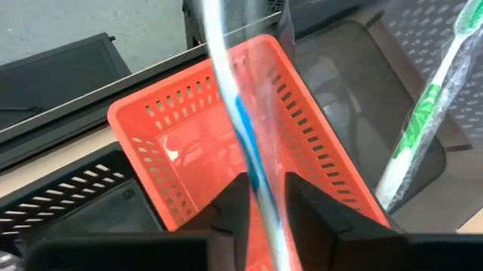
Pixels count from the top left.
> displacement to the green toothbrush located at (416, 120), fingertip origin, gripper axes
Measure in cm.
right: 11.8 cm, up: 0.6 cm and forward: 7.7 cm
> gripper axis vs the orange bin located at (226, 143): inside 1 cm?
nope
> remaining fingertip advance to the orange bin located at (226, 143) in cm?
8.7 cm
